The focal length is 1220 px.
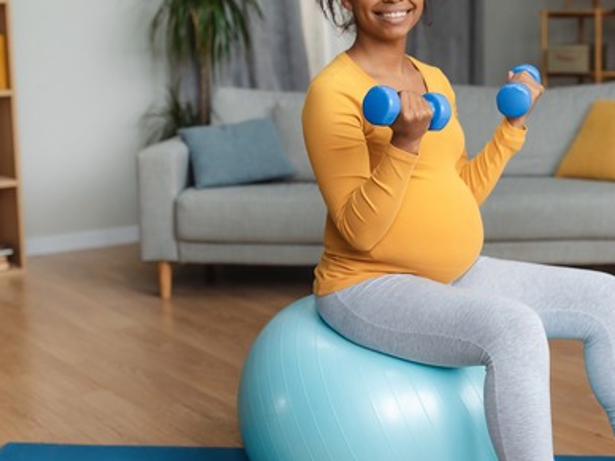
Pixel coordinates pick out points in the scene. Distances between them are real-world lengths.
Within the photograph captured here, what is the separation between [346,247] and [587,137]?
2.54 meters

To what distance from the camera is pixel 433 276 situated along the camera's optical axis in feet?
7.66

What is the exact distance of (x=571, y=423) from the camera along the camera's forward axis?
299 cm

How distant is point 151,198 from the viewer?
4480 mm

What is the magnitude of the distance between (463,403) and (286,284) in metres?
2.52

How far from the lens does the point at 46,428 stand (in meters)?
3.10

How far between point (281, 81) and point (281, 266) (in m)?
1.24

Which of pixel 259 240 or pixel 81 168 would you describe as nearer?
pixel 259 240

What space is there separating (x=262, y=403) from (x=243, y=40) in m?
3.59

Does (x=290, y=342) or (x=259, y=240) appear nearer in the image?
(x=290, y=342)

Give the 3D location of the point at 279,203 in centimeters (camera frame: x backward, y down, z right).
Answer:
(-441, -10, -10)

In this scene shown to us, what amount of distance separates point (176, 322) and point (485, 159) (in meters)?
1.93

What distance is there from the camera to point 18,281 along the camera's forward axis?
4969 millimetres

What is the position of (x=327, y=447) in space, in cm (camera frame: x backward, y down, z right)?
(-226, 40, 4)

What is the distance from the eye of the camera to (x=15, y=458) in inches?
112

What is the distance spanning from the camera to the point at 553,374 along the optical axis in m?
3.41

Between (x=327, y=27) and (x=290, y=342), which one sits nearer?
(x=290, y=342)

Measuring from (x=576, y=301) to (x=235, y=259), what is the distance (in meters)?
2.34

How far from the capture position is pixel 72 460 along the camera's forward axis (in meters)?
2.83

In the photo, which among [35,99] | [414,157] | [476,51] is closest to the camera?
[414,157]

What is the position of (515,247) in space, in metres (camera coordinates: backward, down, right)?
(-4.34, 0.06, 0.75)

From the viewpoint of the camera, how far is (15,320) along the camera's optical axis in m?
4.28

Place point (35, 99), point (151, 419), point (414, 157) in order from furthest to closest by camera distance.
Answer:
point (35, 99) > point (151, 419) > point (414, 157)
